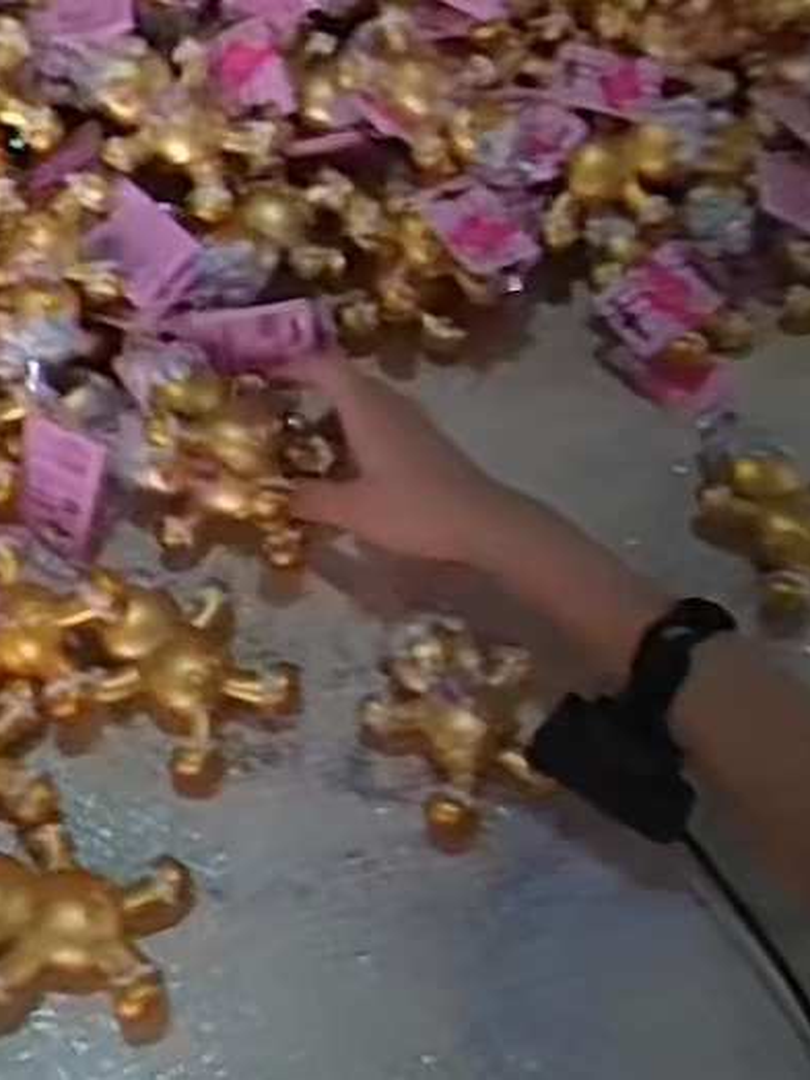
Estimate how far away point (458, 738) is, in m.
0.59
